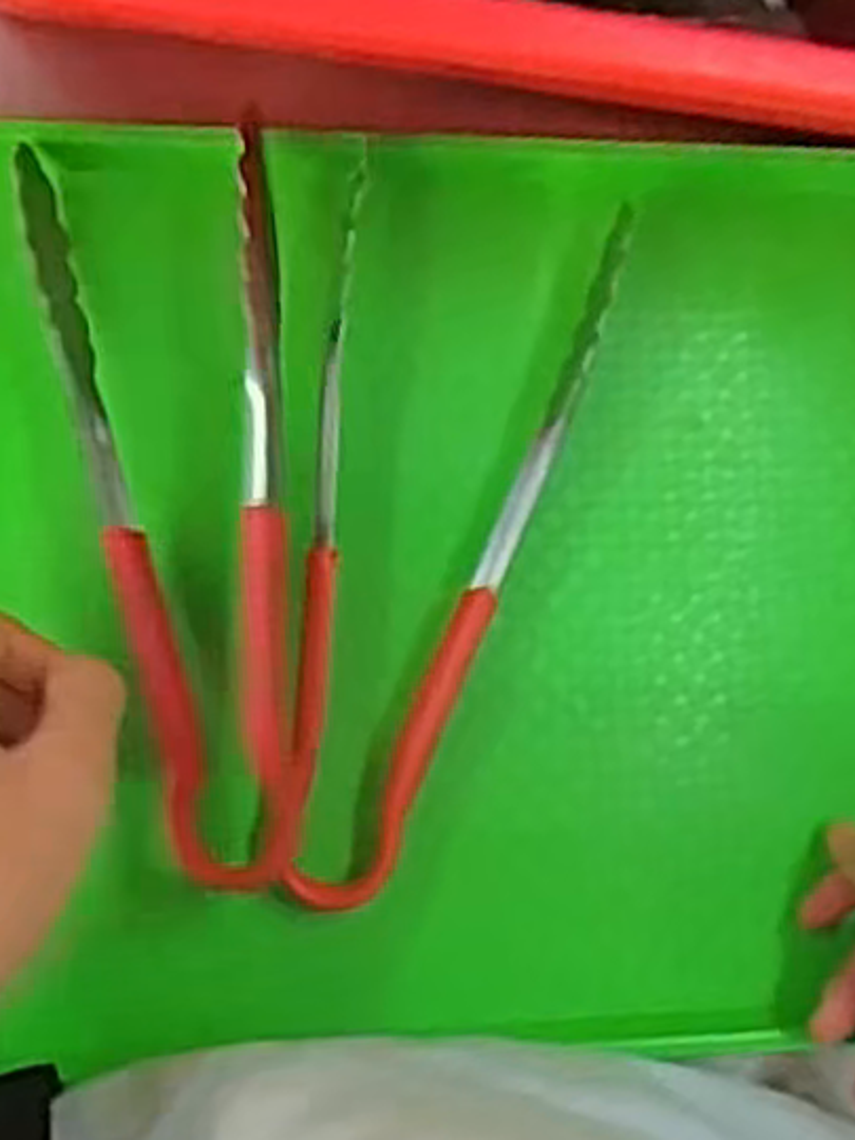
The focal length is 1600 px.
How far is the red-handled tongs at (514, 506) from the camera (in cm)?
50.8
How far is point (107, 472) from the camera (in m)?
0.461
